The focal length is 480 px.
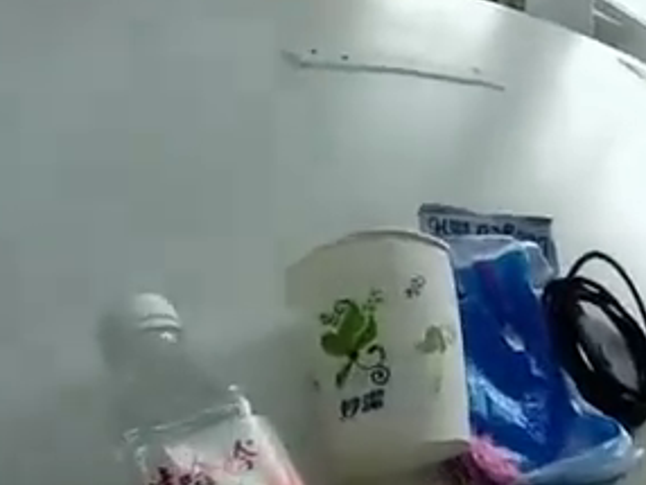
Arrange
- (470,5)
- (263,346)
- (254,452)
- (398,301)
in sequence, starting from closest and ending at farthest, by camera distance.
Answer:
1. (254,452)
2. (398,301)
3. (263,346)
4. (470,5)

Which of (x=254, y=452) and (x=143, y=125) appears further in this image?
(x=143, y=125)

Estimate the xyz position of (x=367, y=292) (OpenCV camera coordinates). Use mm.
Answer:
(16, 17, 168)

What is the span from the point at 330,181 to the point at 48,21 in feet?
1.456

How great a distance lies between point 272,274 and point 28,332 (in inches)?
4.90

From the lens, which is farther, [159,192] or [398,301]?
[159,192]

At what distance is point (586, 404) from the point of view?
190mm

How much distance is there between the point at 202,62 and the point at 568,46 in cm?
100.0

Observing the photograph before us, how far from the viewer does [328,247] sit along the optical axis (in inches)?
7.19

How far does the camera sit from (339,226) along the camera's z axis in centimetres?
28.1

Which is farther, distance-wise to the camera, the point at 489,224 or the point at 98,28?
the point at 98,28

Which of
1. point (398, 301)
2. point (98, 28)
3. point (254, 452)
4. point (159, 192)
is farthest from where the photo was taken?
point (98, 28)

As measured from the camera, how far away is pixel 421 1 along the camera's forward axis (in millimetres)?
855

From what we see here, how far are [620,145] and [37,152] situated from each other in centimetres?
67.1

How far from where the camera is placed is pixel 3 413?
153mm

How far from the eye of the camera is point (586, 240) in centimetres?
34.6

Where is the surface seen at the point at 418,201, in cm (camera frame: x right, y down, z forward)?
(6.6, -2.8, 32.0)

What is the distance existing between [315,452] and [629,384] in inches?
8.03

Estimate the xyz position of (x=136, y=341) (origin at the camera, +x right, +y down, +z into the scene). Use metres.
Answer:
(-0.066, 0.035, 0.157)

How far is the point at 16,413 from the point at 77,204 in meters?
0.135

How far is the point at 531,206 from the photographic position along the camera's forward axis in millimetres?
357

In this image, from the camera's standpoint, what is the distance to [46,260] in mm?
216

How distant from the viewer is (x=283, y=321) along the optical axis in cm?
22.1
